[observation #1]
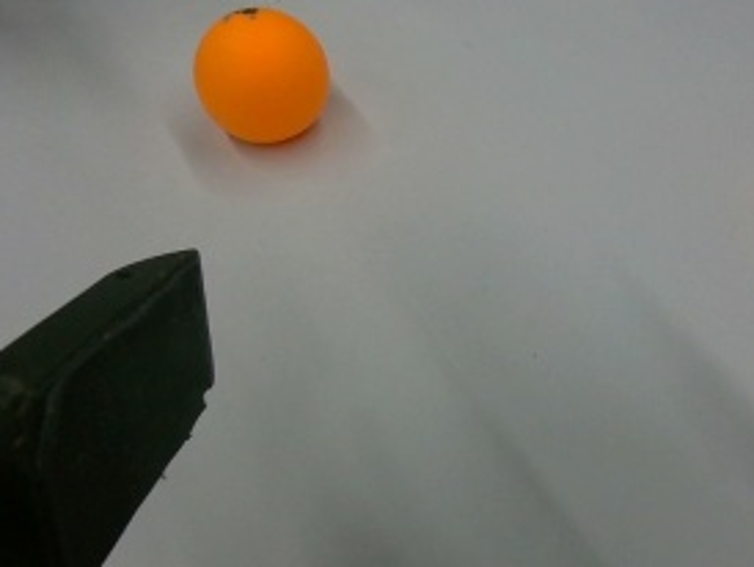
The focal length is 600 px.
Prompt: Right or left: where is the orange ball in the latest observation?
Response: left

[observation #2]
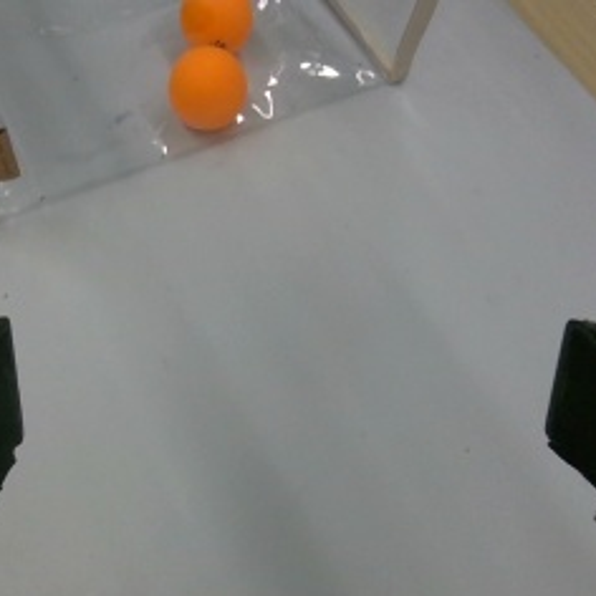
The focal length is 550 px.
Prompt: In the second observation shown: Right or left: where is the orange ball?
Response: left

